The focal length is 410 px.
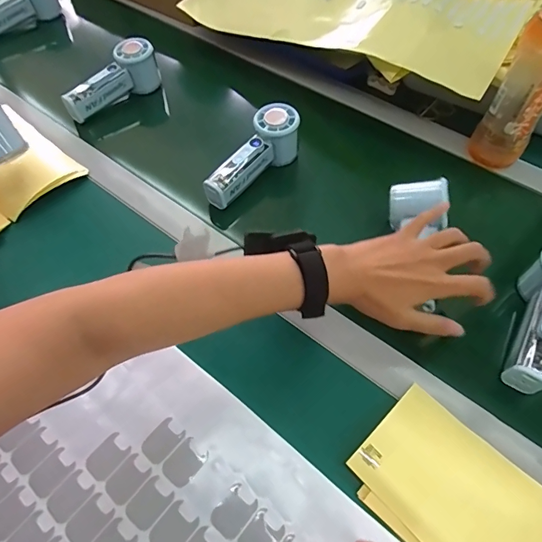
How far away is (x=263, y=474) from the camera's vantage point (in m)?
0.330

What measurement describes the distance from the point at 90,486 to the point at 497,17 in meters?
0.731

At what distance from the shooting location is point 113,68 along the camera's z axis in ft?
1.976

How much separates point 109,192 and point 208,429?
1.120ft

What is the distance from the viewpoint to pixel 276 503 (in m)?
0.320

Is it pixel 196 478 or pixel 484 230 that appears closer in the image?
pixel 196 478

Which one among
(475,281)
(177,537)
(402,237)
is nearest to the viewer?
(177,537)

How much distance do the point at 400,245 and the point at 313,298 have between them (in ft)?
0.354

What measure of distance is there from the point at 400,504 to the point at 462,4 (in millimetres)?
627

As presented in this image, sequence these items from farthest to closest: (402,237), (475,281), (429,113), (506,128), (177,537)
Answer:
(429,113) → (506,128) → (402,237) → (475,281) → (177,537)

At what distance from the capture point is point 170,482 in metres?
0.325

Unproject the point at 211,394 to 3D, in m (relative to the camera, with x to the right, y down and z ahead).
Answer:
(-0.052, 0.108, 0.359)

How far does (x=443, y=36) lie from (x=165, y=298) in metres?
0.499

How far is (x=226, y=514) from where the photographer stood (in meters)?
0.316

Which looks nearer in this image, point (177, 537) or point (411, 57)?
point (177, 537)

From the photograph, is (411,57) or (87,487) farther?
(411,57)

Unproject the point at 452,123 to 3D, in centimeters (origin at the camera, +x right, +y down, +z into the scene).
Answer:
(26.8, -21.8, 60.8)

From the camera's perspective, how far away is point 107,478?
32.8 cm

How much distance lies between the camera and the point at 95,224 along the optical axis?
20.85 inches

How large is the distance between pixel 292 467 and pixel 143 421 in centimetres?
13.1

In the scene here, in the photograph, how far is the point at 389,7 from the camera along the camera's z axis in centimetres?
56.8

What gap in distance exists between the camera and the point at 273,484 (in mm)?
327

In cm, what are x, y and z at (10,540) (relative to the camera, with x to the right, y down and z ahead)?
(-19.5, 20.2, 30.9)
